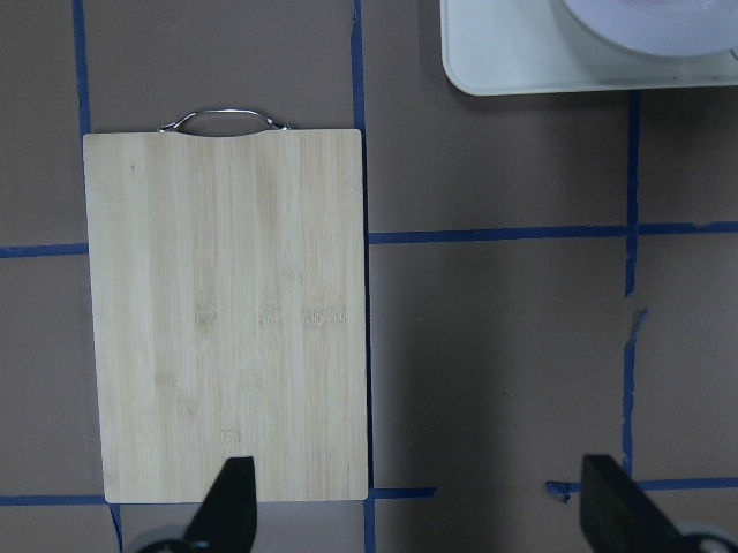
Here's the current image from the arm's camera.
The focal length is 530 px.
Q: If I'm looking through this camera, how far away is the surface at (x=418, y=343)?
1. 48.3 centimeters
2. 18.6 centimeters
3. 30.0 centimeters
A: 1. 48.3 centimeters
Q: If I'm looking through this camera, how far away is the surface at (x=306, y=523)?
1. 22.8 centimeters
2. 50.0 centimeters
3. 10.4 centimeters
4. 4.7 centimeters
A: 2. 50.0 centimeters
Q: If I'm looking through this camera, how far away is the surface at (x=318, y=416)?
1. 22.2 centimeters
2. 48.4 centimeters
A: 2. 48.4 centimeters
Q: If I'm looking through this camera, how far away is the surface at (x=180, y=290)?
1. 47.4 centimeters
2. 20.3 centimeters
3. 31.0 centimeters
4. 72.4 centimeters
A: 1. 47.4 centimeters
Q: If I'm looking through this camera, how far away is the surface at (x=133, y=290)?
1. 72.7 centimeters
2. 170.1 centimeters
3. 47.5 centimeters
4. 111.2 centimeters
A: 3. 47.5 centimeters
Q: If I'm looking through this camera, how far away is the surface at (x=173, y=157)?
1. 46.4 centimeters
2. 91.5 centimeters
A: 1. 46.4 centimeters
